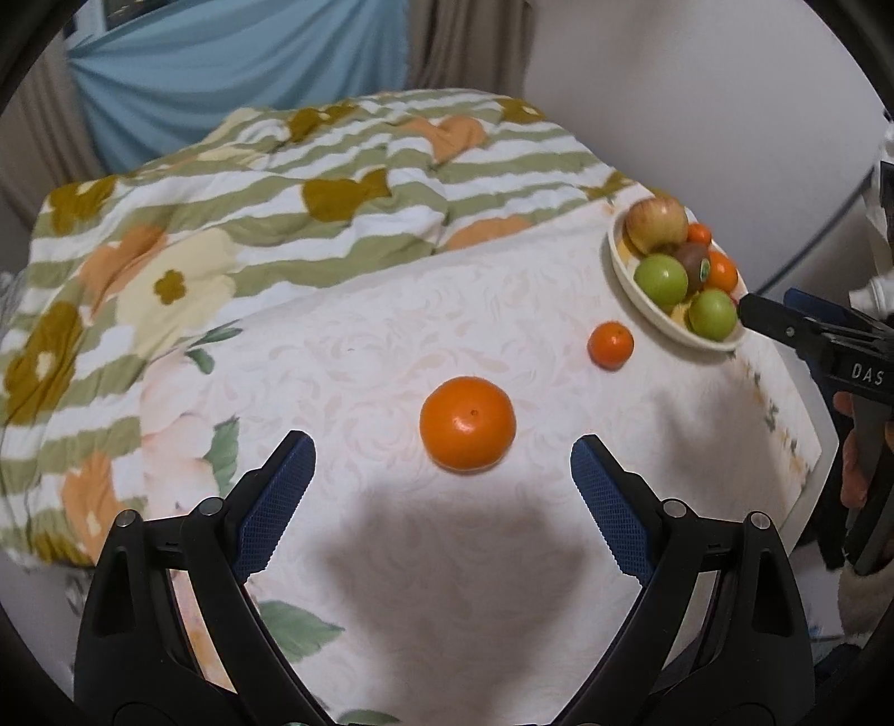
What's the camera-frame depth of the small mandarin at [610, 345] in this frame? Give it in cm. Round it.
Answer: 24 cm or so.
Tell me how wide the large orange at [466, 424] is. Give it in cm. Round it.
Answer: Probably around 6 cm.
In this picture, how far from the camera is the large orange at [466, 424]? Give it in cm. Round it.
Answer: Somewhere near 19 cm.
